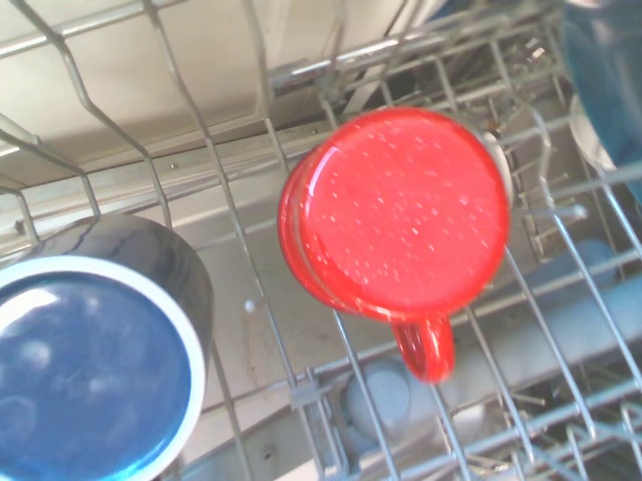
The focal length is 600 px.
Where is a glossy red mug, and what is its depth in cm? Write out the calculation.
Location: (393, 210)
Opposite edges: (312, 152), (482, 285)
Apparent size = sqrt((482 - 312)**2 + (285 - 152)**2) = 216 px
Actual size ~ 8.1 cm
Distance = focal length * actual size / apparent size = 600 * 8.1 / 216 = 22.5 cm
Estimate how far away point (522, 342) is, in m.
0.31
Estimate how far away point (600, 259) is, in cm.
33.4
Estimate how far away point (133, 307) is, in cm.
20.1
